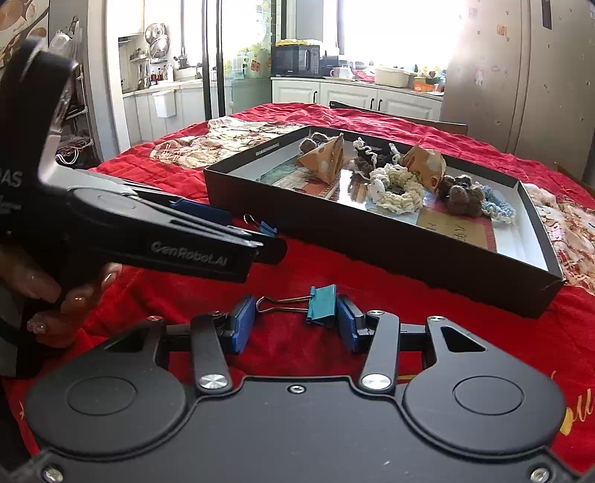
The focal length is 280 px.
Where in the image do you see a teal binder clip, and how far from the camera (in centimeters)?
(322, 305), 15.3 centimeters

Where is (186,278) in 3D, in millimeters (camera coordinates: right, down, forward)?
(-78, 31, 185)

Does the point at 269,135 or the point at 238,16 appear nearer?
the point at 269,135

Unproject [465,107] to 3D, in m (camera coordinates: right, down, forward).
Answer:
(0.865, -0.651, 1.117)

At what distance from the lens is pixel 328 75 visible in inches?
74.36

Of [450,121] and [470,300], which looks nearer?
[470,300]

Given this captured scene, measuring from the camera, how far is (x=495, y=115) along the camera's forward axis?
1.033m

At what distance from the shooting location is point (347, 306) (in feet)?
0.390

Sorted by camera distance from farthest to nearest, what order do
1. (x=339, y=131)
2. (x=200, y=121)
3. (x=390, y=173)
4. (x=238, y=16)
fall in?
(x=200, y=121), (x=238, y=16), (x=339, y=131), (x=390, y=173)

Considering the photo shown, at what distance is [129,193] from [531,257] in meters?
0.311

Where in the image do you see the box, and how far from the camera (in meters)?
(372,242), 0.191 meters

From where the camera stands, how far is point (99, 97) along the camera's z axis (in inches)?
40.49

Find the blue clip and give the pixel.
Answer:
[266,227]

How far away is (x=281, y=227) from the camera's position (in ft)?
0.758

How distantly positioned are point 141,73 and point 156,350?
14.155 feet

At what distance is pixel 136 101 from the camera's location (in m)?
2.929

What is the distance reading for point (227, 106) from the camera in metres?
1.963

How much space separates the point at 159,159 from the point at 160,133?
306.7cm

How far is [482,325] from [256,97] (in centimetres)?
241.1

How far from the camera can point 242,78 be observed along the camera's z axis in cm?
202.5
